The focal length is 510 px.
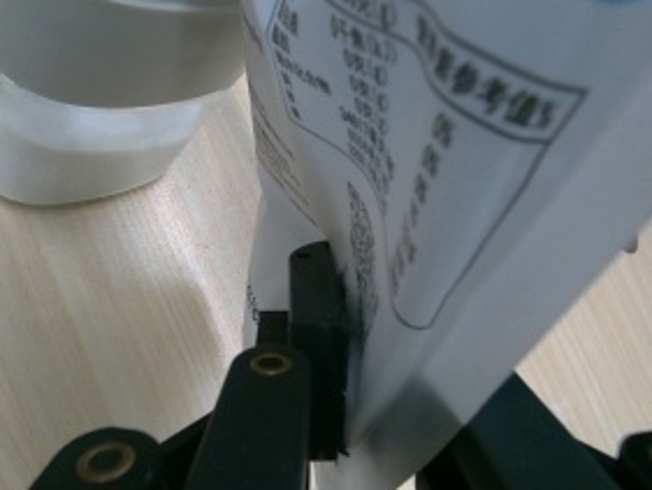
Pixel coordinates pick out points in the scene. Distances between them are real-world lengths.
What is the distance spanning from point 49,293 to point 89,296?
1.2 cm

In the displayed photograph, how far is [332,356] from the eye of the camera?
0.08m

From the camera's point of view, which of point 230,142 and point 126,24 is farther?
point 230,142

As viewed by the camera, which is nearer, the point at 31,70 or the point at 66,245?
the point at 31,70

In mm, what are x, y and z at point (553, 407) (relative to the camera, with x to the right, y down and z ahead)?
(127, 91, 288)

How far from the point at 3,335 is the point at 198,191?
86 mm

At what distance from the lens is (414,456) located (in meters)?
0.07

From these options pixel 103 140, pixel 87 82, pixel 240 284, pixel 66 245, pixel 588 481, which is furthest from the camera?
pixel 240 284

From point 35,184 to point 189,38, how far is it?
83 mm

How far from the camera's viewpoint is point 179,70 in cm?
11.2

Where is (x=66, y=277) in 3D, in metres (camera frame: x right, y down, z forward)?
(-0.086, 0.011, 0.162)

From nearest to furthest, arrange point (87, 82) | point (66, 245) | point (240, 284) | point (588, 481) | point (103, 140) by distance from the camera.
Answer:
point (588, 481), point (87, 82), point (103, 140), point (66, 245), point (240, 284)

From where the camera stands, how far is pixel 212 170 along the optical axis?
0.21m

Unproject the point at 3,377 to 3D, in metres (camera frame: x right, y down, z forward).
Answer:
(-0.096, 0.039, 0.143)

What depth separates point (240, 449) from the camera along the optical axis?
0.06 metres

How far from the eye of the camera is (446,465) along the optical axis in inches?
2.75

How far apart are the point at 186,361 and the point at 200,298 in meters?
0.02

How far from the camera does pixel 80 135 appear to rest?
0.13 meters

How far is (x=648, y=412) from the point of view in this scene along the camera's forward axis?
345mm

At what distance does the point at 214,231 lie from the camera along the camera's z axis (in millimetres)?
199

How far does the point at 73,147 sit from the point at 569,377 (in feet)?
0.96

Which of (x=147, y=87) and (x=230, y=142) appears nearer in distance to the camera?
(x=147, y=87)
